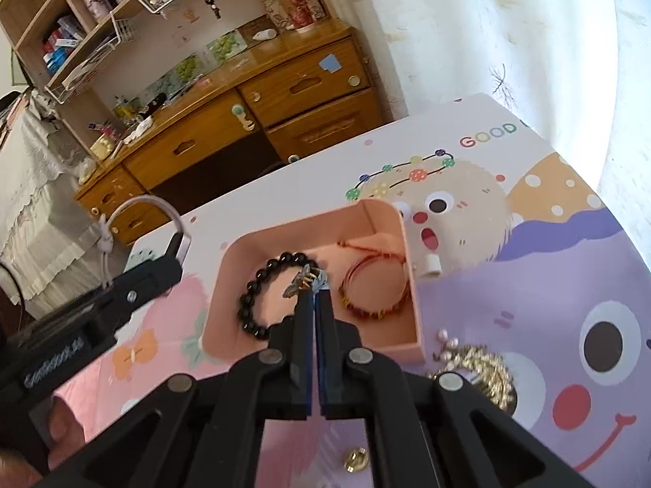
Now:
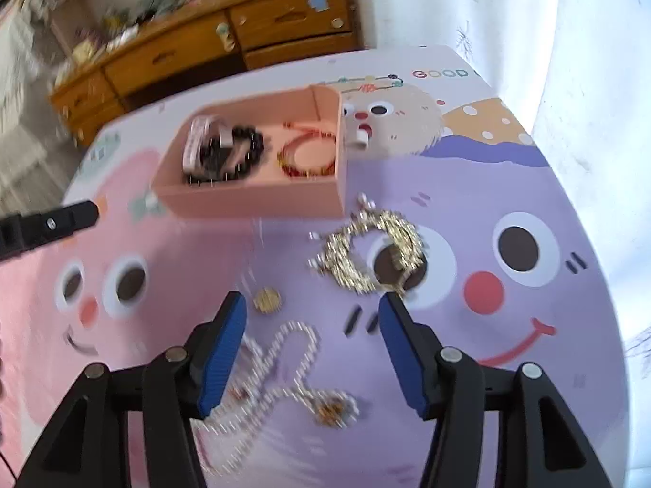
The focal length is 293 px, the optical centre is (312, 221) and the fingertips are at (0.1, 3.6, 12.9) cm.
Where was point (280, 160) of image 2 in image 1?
[344, 297]
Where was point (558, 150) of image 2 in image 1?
[631, 212]
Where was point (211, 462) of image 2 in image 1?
out of view
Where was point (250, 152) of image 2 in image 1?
[308, 289]
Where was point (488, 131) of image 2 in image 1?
[557, 205]
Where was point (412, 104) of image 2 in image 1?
[471, 188]
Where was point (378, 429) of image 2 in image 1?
out of view
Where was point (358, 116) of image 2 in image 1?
[417, 219]
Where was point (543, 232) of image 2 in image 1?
[626, 317]
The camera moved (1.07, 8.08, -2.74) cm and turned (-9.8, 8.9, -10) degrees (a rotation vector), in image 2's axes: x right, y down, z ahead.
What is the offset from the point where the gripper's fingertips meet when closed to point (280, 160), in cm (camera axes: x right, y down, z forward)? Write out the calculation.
Same point in image 1: (344, 297)
Lens distortion: small
Without the rotation = (344, 297) rotated by (9.8, -8.9, 10) degrees = (289, 246)
Shift in y = 246 - 160 = 86 px
Pixels from centre = 246 - 221 = 25 px
Depth = (focal length × move down - pixels from centre × move ahead) / shift = (293 × 8.08 - 25 × (-2.74)) / 86 = (2367.44 - (-68.5)) / 86 = 2435.94 / 86 = 28.3 cm
Right of the camera = (x - centre x) × depth / focal length = (280 - 312) × 28.3 / 293 = -3.1 cm
Down from the camera = (y - centre y) × depth / focal length = (160 - 221) × 28.3 / 293 = -5.9 cm
From the fingertips = (right, down, depth) - fingertips = (-3.1, -5.9, 28.3) - (0.1, 3.6, 12.9) = (-3.2, -9.5, 15.4) cm
Between the fingers? no
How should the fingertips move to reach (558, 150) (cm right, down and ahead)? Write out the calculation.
Same point in image 1: (631, 212)
Lens distortion: too large to triangulate
Estimated depth ≈ 20.1 cm
Right of the camera ≈ 23.8 cm
Down from the camera ≈ -6.8 cm
From the fingertips = (right, down, depth) - fingertips = (23.8, -6.8, 20.1) - (0.1, 3.6, 12.9) = (23.7, -10.4, 7.2) cm
Between the fingers? no
